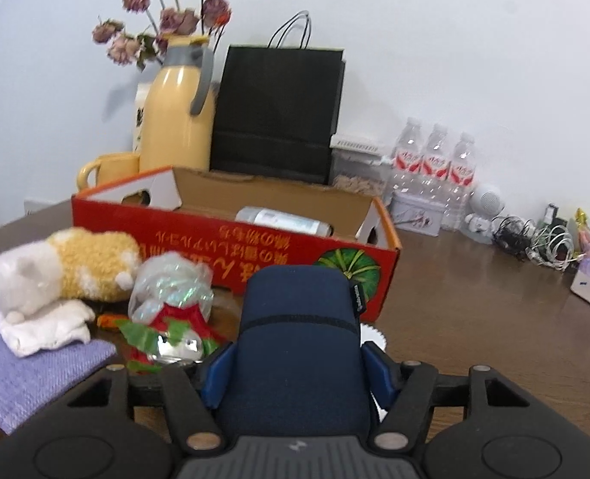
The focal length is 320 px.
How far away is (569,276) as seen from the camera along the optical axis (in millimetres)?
516

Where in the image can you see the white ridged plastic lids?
[373,336]

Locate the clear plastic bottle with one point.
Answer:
[283,221]

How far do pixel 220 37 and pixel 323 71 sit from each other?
32.6 cm

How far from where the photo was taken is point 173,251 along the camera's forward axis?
0.896 feet

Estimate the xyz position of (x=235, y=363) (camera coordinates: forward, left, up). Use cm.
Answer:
(12.3, 2.5, -5.1)

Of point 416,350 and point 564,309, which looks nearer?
point 416,350

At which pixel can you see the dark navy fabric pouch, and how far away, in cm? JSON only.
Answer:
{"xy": [298, 344], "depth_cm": 12.7}

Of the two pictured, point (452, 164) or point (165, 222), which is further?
point (452, 164)

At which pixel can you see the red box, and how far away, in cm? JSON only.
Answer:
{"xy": [229, 241], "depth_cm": 25.9}

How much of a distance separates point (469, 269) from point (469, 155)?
1.012ft

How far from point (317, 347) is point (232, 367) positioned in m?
0.036

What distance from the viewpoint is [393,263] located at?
0.245 metres

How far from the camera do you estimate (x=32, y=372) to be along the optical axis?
11.7 cm

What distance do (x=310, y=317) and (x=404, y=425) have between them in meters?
0.086

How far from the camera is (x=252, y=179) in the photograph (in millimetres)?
471

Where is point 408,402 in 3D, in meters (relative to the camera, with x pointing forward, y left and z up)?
(0.067, -0.028, -0.039)

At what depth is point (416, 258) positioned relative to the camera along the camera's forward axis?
0.449 meters

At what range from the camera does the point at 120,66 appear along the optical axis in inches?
29.50

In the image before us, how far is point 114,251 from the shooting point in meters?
0.210

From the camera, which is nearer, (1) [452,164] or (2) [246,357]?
(2) [246,357]
